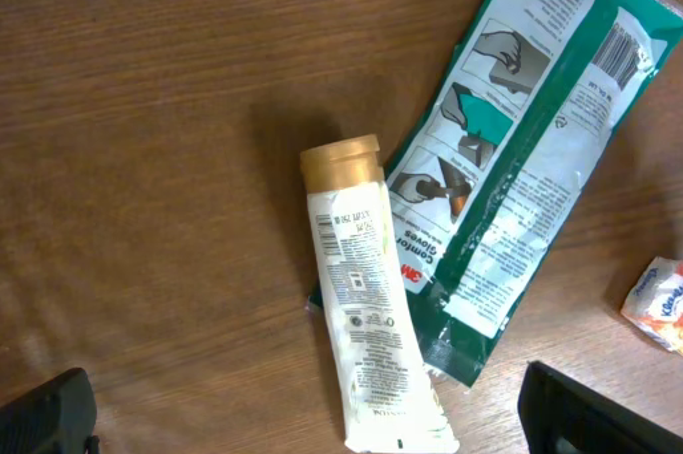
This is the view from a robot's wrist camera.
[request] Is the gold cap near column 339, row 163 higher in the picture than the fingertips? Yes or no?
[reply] yes
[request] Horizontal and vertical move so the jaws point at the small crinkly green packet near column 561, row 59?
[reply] right: 16.9 centimetres / up: 5.4 centimetres
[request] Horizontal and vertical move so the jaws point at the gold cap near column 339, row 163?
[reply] right: 1.7 centimetres / up: 0.4 centimetres
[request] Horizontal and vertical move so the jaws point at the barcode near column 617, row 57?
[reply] right: 21.2 centimetres / up: 5.5 centimetres
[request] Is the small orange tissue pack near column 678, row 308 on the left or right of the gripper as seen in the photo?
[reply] right
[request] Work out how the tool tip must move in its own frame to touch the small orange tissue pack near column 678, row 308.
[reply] right: 27.1 centimetres / down: 11.2 centimetres / forward: 18.9 centimetres
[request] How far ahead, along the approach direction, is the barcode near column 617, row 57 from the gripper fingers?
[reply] about 24.9 centimetres
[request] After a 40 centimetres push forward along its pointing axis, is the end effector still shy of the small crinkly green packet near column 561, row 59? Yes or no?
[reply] no
